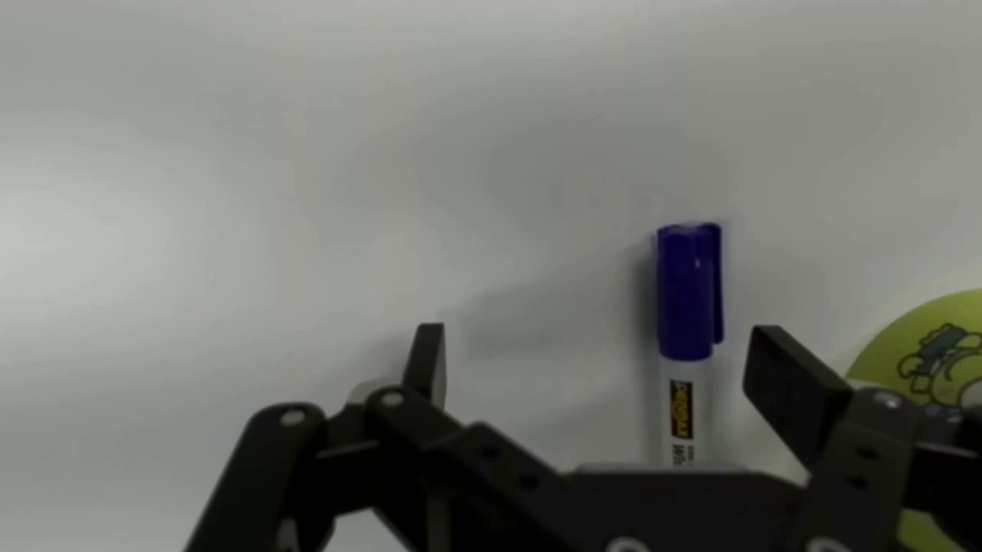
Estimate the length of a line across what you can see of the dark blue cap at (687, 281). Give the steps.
Physical span ~ 3.8 cm
Endpoints: (686, 225), (689, 360)
Span in the image = sqrt((689 - 686)**2 + (360 - 225)**2) = 135 px
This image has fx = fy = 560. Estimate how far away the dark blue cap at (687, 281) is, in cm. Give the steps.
Distance from the camera = focal length * physical span / span in the image = 560 * 3.8 / 135 = 15.8 cm
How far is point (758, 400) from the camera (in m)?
0.154
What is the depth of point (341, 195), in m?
0.160
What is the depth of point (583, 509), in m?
0.076
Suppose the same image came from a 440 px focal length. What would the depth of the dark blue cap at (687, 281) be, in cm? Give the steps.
Distance from the camera = focal length * physical span / span in the image = 440 * 3.8 / 135 = 12.4 cm
